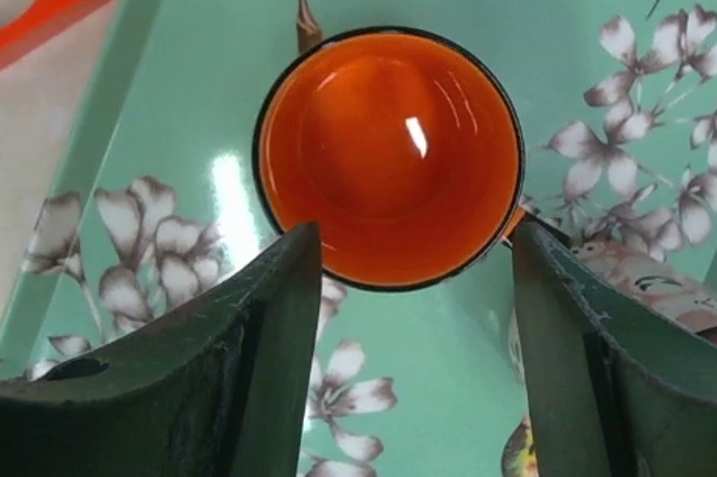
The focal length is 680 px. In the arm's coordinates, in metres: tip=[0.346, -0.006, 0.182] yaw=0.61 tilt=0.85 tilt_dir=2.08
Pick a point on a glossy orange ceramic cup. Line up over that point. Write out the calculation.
Glossy orange ceramic cup: pixel (387, 127)
Where the gripper would land: (382, 177)
Offset right in the picture ≈ 0.002 m
Offset up in the picture ≈ 0.022 m
Picture right, in the arm's axes = (cos(yaw), sin(yaw)) = (cos(0.61), sin(0.61)) = (0.820, 0.573)
Picture up, in the arm's axes = (-sin(yaw), cos(yaw)) = (-0.573, 0.820)
Move = offset right × picture right + offset up × picture up = 0.002 × (0.820, 0.573) + 0.022 × (-0.573, 0.820) = (-0.011, 0.019) m
Goal = tip + move = (0.346, -0.006) + (-0.011, 0.019) = (0.335, 0.013) m
Distance to move = √((-0.011)² + 0.019²) = 0.022 m
Already lined up (within 0.02 m)? 0.022 ≥ 0.02, so no
